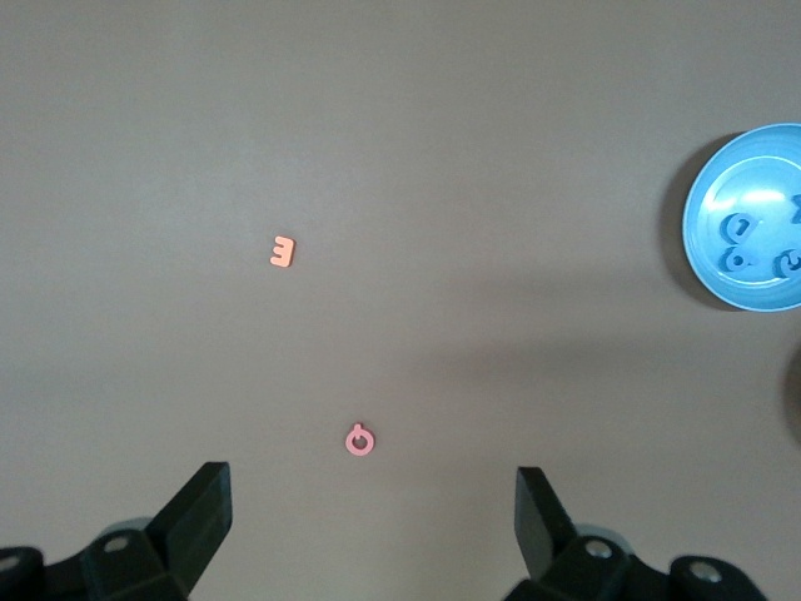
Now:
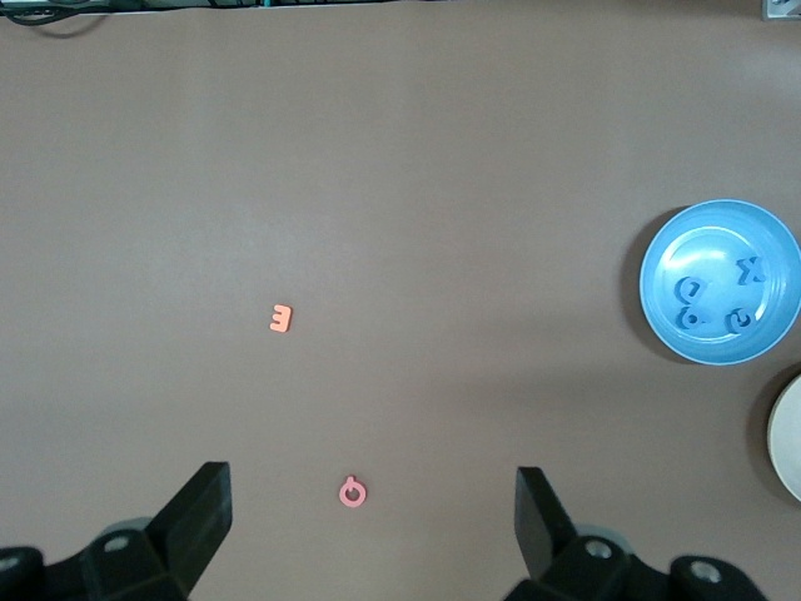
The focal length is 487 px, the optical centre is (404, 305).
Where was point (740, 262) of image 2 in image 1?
[796, 197]
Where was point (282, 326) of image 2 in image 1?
[284, 260]
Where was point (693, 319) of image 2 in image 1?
[739, 261]
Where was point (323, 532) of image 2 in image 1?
[328, 481]
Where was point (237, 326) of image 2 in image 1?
[234, 259]
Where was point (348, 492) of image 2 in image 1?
[355, 440]
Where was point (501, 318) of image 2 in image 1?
[526, 256]
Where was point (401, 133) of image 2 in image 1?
[419, 40]
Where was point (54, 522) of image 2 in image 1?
[43, 466]
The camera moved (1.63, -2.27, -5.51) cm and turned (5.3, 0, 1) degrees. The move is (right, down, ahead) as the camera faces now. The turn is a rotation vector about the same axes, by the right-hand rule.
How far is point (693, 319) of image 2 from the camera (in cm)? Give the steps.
Match in image 1: (739, 261)
Lens distortion: small
With the camera's turn undone = (739, 261) rotated by (-5.3, 0, -1) degrees = (737, 300)
Shift in x = 737 - 693 = 44 px
Pixels from centre = 737 - 404 = 333 px
Depth = (focal length * move right - pixels from centre * move ahead) / shift = (487 * 1.63 - 333 * (-5.51)) / 44 = (793.81 - (-1834.83)) / 44 = 2628.64 / 44 = 59.7 cm
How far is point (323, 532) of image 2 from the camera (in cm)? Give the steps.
Match in image 1: (328, 481)
Lens distortion: small
With the camera's turn undone = (328, 481) rotated by (-5.3, 0, -1) degrees = (329, 535)
Shift in x = 329 - 323 = 6 px, too small to triangulate
Estimated depth: about 61.7 cm
